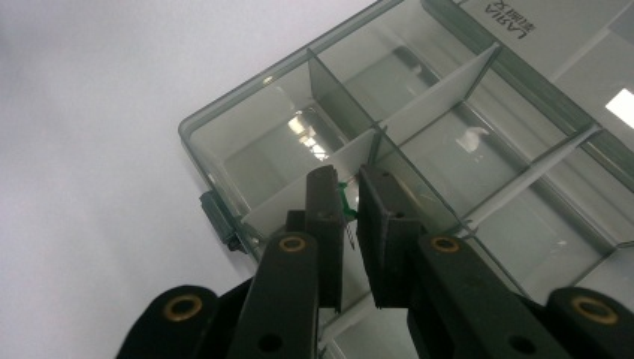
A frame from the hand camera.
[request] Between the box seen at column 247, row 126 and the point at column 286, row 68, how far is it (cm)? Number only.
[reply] 3.4
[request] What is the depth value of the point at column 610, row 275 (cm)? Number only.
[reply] 13.9
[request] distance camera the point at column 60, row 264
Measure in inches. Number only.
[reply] 6.1
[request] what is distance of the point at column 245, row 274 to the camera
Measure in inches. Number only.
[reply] 5.9
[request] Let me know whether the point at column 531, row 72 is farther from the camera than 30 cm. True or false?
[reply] False.
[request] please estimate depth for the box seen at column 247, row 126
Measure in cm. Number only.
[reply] 15.4
